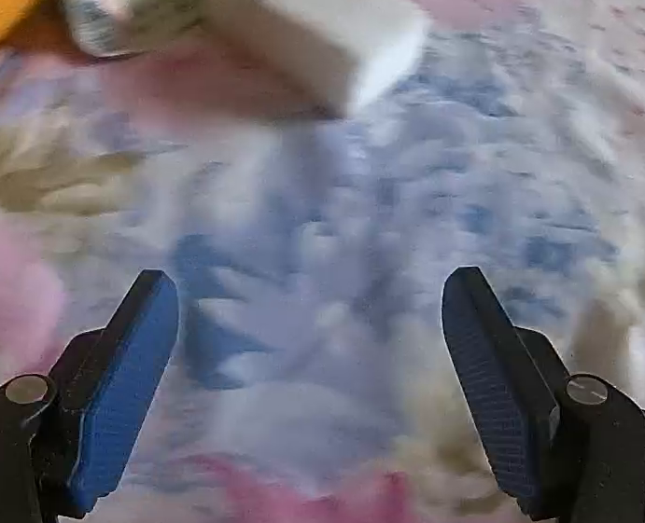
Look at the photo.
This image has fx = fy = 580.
Question: Depth of the quilt at (333, 193) from the viewer? No need to be exact. Reply in plain English.
Answer: The z-distance from the camera to the quilt at (333, 193) is 19 cm.

Question: How far do you reckon the spot at (493, 169) is from the spot at (619, 159)? No need to be exact. Reply in plain English.
Answer: The actual distance between the spot at (493, 169) and the spot at (619, 159) is close to 6 cm.

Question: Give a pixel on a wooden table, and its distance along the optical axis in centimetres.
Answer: I can't see the wooden table here.

